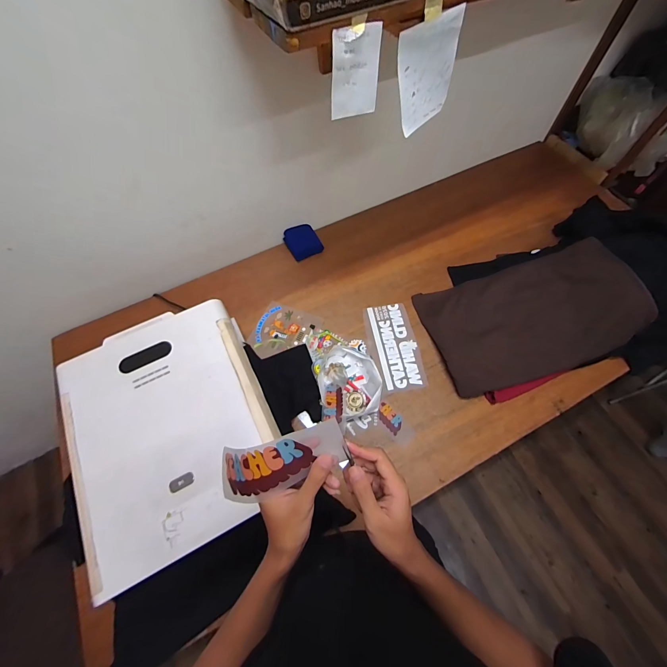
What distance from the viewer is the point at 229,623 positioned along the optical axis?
356mm

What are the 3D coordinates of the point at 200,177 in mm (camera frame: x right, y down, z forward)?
(-380, -446, 865)

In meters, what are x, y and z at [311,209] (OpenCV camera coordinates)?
(-0.078, -0.437, 1.068)

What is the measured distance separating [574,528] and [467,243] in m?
1.39

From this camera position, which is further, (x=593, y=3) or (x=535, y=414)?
(x=593, y=3)

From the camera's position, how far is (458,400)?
835 mm

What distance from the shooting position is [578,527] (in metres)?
1.38

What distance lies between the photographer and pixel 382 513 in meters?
0.33

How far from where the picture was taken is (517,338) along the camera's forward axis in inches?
33.35

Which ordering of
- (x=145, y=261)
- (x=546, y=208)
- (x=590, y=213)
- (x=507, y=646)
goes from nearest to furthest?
(x=507, y=646)
(x=145, y=261)
(x=590, y=213)
(x=546, y=208)

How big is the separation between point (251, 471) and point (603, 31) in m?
1.67

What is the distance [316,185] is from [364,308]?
443 millimetres

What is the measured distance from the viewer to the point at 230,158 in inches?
34.45

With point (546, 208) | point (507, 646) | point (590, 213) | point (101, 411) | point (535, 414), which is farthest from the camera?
point (546, 208)

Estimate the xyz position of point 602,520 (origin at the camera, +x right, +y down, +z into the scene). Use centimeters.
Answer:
(123.7, 86.1, 139.8)

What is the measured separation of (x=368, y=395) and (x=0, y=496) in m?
1.87

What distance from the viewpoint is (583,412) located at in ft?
4.97

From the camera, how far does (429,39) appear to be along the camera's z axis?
46.9 cm

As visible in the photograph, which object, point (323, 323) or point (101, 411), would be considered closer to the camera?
point (101, 411)

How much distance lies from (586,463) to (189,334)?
1.85 metres

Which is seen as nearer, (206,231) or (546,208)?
(206,231)

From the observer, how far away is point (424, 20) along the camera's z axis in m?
0.44

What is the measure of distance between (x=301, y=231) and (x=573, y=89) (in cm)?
118.8
